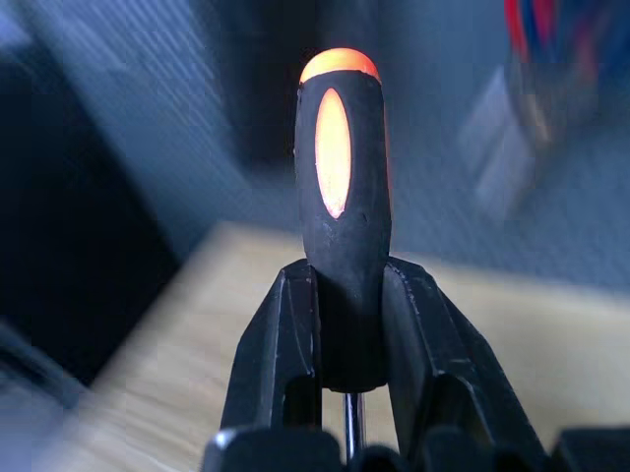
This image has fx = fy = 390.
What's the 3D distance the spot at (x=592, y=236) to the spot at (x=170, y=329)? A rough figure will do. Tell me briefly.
Around 14 inches, point to point.
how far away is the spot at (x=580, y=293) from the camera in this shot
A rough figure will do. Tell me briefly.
The camera is 12 inches from the spot at (x=580, y=293).
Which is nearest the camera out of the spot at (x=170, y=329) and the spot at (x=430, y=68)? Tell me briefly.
The spot at (x=430, y=68) is in front.
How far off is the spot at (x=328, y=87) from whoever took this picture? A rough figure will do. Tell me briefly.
4 inches.
